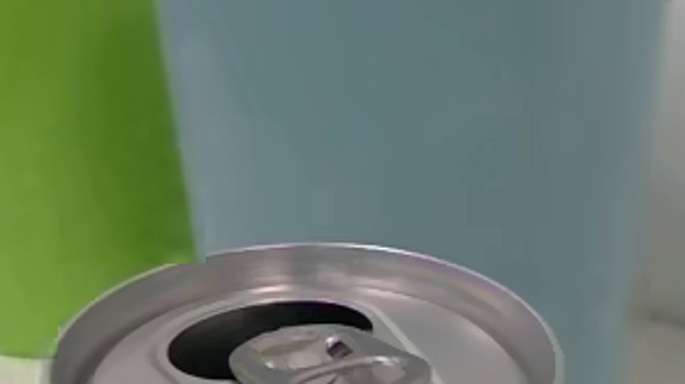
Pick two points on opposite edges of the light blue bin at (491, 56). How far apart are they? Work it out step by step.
True size ≈ 13.6 cm
Edge pixels: (192, 206), (647, 178)
Apparent size = √((647 − 192)² + (206 − 178)²) = 456 px
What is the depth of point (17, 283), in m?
0.427
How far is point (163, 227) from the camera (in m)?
0.435
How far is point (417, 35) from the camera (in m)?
0.214
